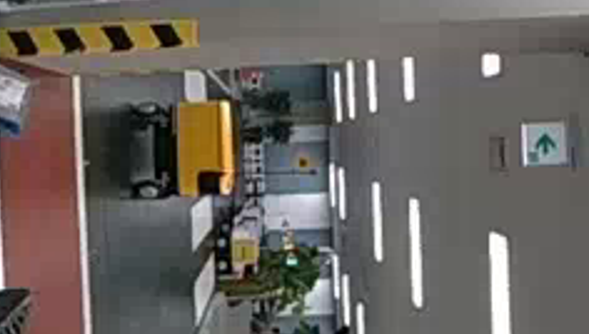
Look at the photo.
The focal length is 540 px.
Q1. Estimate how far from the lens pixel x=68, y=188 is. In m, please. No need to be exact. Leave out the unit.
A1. 2.8

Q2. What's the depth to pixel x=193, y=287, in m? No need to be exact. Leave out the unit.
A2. 6.9

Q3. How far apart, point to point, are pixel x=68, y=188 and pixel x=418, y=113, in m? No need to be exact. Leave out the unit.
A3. 4.4

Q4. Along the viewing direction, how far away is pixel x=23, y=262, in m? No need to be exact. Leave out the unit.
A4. 2.3

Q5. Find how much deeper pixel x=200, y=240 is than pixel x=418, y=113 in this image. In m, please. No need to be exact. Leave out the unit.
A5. 1.4

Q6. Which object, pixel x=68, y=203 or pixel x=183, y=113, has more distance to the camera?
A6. pixel x=183, y=113

